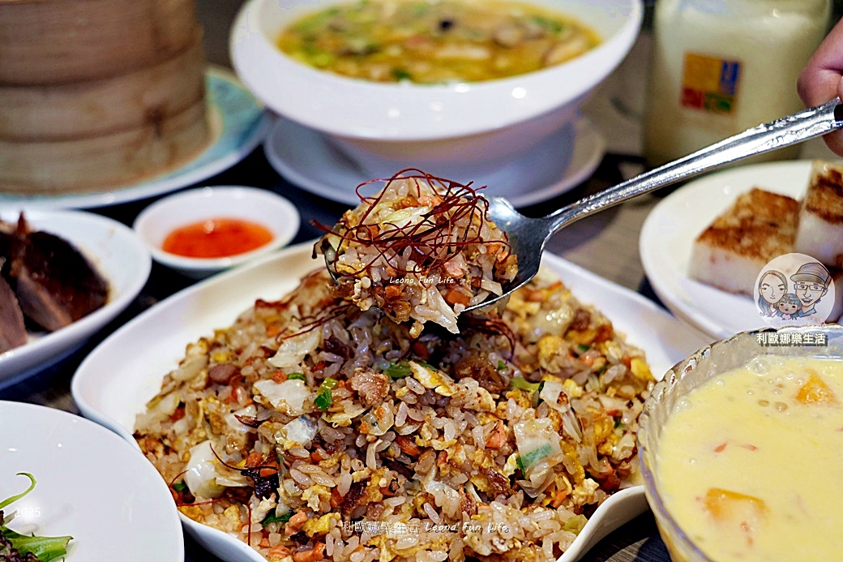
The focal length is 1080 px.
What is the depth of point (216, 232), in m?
0.54
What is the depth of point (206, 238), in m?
0.54
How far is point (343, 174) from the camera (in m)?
0.64
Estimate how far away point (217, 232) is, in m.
0.54
